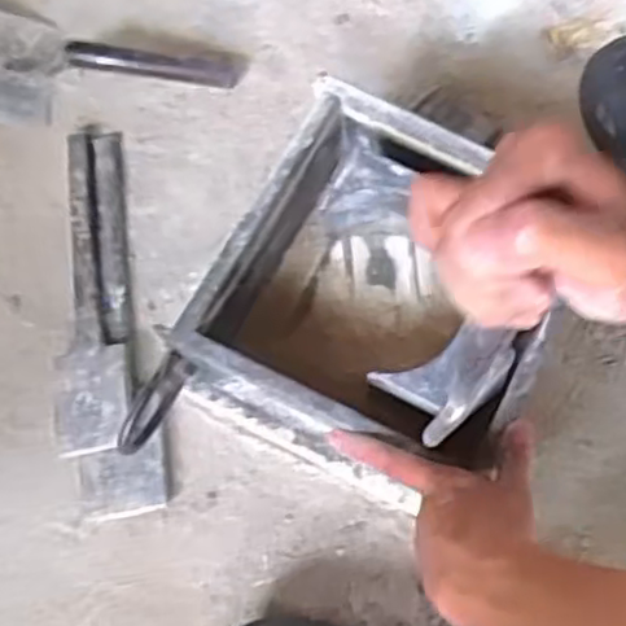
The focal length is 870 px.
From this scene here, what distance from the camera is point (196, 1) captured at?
839mm

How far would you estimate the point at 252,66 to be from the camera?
31.59 inches

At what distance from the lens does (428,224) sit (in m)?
0.36

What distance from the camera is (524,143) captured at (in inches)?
11.94

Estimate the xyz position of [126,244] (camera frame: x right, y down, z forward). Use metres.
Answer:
(-0.148, -0.057, 0.770)

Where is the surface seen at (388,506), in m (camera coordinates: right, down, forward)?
(0.061, 0.150, 0.676)

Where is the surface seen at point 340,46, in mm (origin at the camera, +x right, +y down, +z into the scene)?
(29, -242, 800)

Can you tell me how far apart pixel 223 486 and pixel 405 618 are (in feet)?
0.56

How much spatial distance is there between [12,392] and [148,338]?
0.362 ft

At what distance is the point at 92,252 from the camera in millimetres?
757

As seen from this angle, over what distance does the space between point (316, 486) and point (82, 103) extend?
1.316ft

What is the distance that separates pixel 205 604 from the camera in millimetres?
668

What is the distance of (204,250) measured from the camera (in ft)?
2.50

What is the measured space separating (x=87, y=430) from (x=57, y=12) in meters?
0.40

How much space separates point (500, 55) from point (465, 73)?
0.04 m

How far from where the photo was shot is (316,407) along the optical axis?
1.879 ft

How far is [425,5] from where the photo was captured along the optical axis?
809 mm
